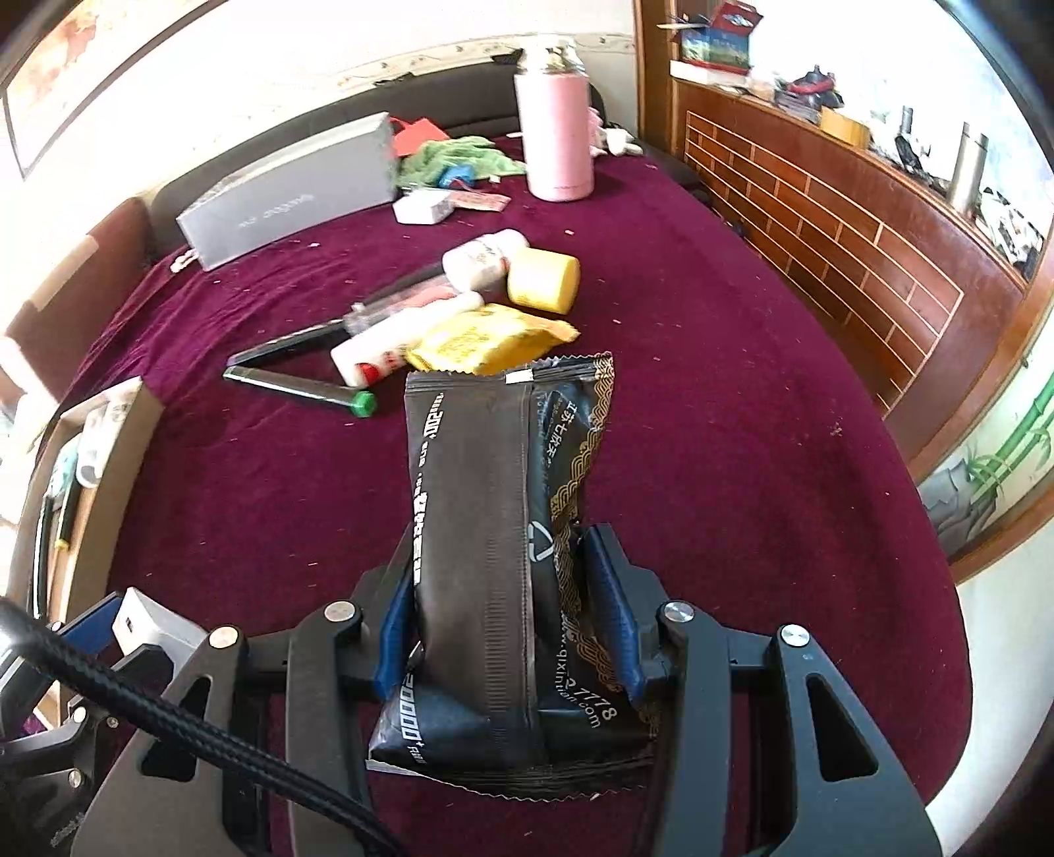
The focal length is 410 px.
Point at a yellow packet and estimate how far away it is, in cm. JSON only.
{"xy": [488, 340], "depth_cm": 20.7}
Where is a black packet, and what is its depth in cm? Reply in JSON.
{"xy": [510, 701], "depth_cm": 7.0}
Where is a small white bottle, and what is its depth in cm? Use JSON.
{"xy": [371, 355], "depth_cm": 22.1}
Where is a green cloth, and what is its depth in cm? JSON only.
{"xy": [426, 165], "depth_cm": 45.5}
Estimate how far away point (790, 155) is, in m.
0.54
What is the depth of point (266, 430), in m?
0.23
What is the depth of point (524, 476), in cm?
9.6
